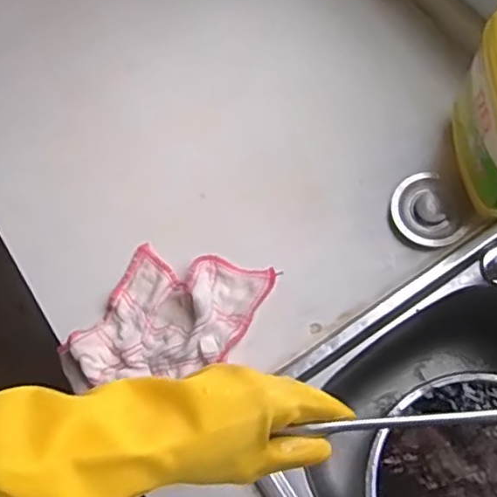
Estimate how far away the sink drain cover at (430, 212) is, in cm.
67.7
